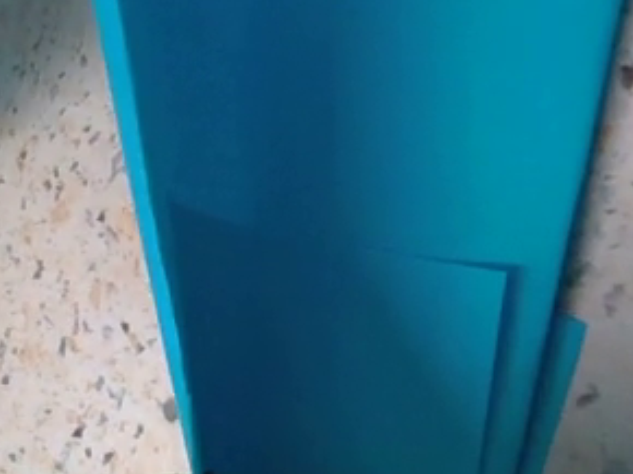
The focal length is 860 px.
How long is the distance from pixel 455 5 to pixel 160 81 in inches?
1.60

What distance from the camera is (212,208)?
4.22 inches

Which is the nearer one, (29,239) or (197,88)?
(197,88)

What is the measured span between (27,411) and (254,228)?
0.224ft

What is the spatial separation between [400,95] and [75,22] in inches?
3.45

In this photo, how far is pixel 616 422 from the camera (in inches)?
3.22

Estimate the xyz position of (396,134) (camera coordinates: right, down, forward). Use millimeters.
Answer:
(8, -11, 95)

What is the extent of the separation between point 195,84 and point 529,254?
48 mm

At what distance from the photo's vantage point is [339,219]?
98 mm

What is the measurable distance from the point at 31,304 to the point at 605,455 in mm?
104

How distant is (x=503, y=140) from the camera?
0.291ft

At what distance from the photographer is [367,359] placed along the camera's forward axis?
3.67 inches

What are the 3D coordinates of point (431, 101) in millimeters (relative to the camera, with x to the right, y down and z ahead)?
(12, -14, 93)

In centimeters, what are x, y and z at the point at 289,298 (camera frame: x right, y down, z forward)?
(-0.3, 0.7, 10.0)

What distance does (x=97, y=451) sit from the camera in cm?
13.1

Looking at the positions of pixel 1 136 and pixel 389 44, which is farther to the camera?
pixel 1 136

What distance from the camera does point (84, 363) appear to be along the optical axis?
13.7 cm

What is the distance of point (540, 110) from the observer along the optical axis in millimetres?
87

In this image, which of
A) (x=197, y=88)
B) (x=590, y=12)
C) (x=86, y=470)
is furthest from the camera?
(x=86, y=470)

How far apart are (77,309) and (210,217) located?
1.81 inches

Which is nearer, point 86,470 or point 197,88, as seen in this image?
point 197,88

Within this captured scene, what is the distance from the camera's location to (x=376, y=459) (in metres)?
0.092

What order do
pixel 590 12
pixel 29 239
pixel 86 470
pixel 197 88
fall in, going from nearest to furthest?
pixel 590 12
pixel 197 88
pixel 86 470
pixel 29 239
